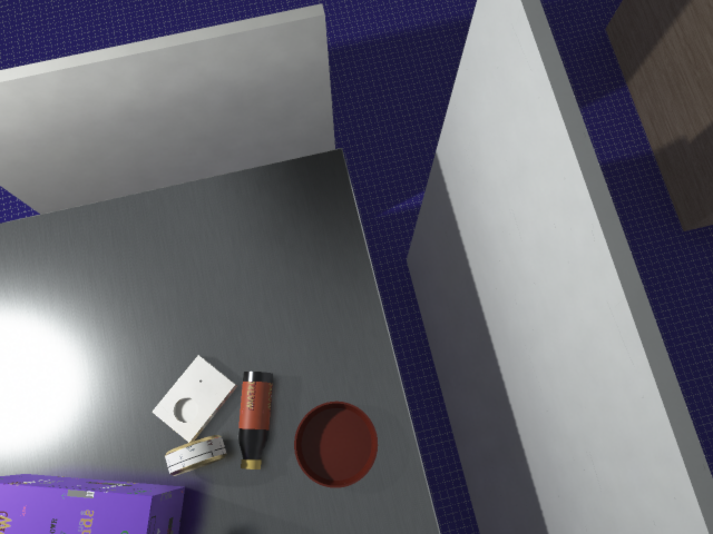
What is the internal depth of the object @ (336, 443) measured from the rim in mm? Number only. 26
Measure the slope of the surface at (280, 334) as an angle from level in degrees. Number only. 0
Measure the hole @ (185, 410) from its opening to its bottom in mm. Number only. 10
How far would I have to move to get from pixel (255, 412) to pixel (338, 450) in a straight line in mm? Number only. 141
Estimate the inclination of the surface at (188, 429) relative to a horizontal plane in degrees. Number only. 1
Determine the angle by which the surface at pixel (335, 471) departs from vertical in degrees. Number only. 90
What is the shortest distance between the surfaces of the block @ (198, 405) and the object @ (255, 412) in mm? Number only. 12
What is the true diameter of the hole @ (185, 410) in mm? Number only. 38
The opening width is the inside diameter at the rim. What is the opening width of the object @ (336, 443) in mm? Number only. 120
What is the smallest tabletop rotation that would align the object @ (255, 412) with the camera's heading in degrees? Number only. 3
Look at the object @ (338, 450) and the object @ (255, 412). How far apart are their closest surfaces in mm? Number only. 41
